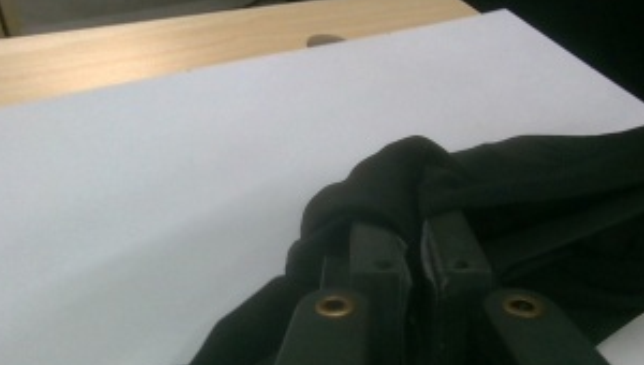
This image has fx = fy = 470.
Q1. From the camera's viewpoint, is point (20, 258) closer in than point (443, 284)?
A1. nope

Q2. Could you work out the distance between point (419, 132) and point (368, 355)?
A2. That's roughly 29.6 centimeters.

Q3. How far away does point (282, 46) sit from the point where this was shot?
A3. 42.2 centimeters from the camera.

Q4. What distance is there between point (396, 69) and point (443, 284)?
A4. I'd say 33.9 centimeters.

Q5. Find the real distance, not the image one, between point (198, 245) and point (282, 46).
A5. Somewhere around 23.9 centimeters.

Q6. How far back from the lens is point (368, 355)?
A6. I'd estimate 6.1 centimeters.

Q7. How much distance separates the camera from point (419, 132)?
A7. Point (419, 132) sits about 34.3 centimeters away.

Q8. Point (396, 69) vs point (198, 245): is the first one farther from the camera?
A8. yep

